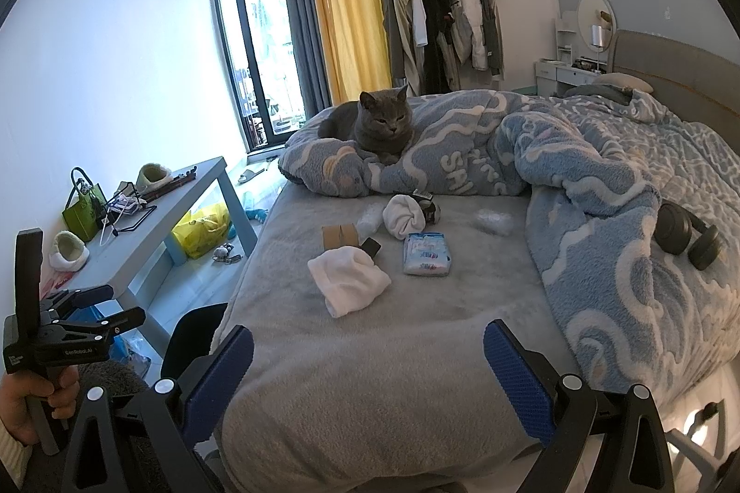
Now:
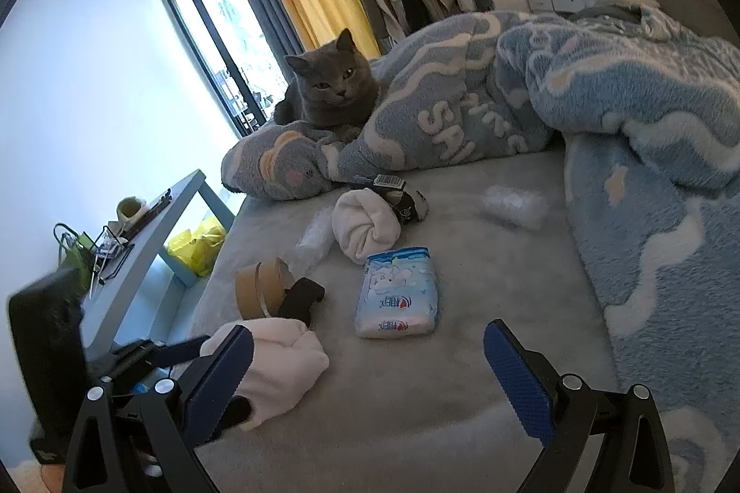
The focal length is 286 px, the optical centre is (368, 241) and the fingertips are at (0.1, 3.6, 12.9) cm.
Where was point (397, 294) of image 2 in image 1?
[429, 251]
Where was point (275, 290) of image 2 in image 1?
[354, 241]
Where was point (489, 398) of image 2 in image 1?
[479, 309]
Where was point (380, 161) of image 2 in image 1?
[411, 182]
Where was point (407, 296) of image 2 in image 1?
[435, 253]
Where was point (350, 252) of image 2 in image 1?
[395, 231]
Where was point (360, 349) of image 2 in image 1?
[406, 280]
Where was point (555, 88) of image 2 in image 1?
[530, 158]
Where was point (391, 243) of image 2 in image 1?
[421, 230]
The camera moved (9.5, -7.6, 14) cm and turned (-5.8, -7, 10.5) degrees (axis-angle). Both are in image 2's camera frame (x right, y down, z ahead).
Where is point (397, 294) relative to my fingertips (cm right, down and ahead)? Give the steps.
Match in image 1: (429, 251)
Lens distortion: small
Corrected for the turn = (429, 251) rotated by (5.8, 7, -10.5) degrees = (465, 207)
Parallax in y = 207 − 294 = -87 px
Pixels from centre = 207 − 241 = -34 px
Depth = (focal length × move down − pixels from centre × move ahead) ÷ parallax = (286 × (-7.6) − (-34) × 14) ÷ (-87) = (-2173.6 − (-476)) ÷ (-87) = -1697.6 ÷ (-87) = 19.5 cm
Right of the camera = (x − centre x) × depth ÷ focal length = (397 − 368) × 19.5 ÷ 286 = 2.0 cm
Down from the camera = (y − centre y) × depth ÷ focal length = (294 − 241) × 19.5 ÷ 286 = 3.6 cm
From the fingertips = (right, down, depth) − fingertips = (2.0, 3.6, 19.5) − (0.1, 3.6, 12.9) = (1.9, 0.0, 6.6) cm
Between the fingers? no
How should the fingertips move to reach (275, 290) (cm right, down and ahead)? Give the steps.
Match in image 1: (354, 241)
Lens distortion: small
Corrected for the turn = (354, 241) rotated by (5.8, 7, -10.5) degrees = (386, 211)
Parallax in x = 386 − 275 = 111 px
Pixels from centre = 386 − 368 = 18 px
Depth = (focal length × move right − pixels from centre × move ahead) ÷ parallax = (286 × 9.5 − 18 × 14) ÷ 111 = (2717 − 252) ÷ 111 = 2465 ÷ 111 = 22.2 cm
Right of the camera ≈ -7.7 cm
Down from the camera ≈ 4.0 cm
From the fingertips = (right, down, depth) − fingertips = (-7.7, 4.0, 22.2) − (0.1, 3.6, 12.9) = (-7.8, 0.4, 9.3) cm
Between the fingers? no
